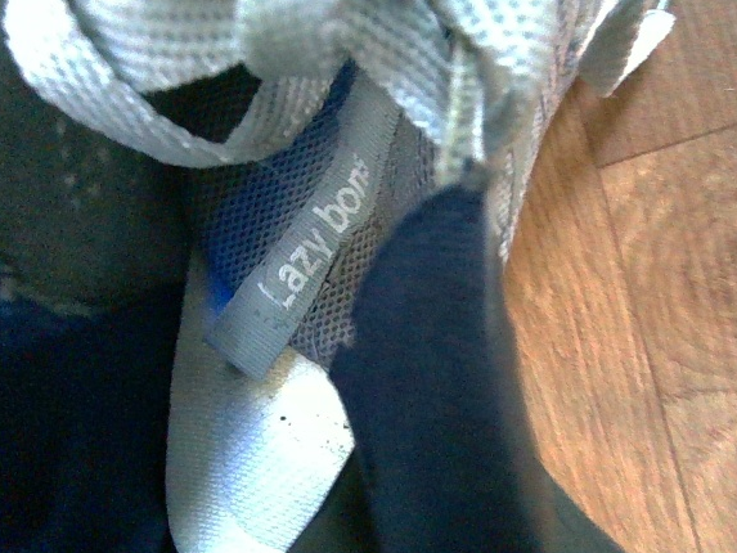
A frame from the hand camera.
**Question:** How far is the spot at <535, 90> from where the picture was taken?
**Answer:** 6.0 centimeters

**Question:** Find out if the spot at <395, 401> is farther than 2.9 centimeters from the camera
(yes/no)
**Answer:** Yes

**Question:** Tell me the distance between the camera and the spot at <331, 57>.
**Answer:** 6.1 centimeters

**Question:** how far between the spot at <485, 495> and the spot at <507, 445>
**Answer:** 0.8 centimeters

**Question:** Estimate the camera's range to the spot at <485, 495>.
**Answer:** 6.4 centimeters

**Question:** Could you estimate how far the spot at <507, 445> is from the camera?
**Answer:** 6.8 centimeters

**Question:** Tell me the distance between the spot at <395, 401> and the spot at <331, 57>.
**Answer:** 4.4 centimeters

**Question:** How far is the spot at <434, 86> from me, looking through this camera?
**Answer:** 6.1 centimeters

